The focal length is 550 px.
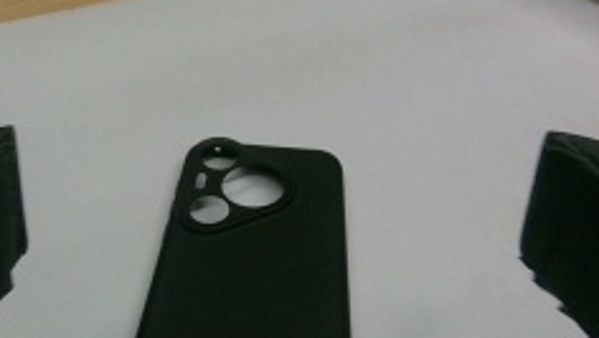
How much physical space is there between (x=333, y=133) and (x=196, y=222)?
0.104m

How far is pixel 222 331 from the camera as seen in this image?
20.0cm

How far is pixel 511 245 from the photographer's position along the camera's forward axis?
10.19 inches

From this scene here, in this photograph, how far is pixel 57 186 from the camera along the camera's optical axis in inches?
10.02

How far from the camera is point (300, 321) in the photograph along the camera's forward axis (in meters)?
0.207

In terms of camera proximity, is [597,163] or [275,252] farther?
[275,252]

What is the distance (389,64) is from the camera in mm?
364

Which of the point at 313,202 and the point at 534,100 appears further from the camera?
the point at 534,100

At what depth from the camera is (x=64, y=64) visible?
334mm

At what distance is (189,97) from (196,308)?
15.0cm

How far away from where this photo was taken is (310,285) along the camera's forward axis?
21.9 cm

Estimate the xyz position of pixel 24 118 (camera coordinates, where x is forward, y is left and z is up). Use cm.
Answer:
(29.1, 15.6, 2.8)

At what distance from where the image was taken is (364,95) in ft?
1.106

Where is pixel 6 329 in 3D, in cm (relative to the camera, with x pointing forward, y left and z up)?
(19.8, 11.1, -6.1)

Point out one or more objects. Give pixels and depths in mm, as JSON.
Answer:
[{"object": "case", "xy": [250, 288], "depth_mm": 215}]

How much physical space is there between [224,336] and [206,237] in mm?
47

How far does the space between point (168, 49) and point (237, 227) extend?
171 millimetres

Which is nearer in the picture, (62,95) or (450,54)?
(62,95)
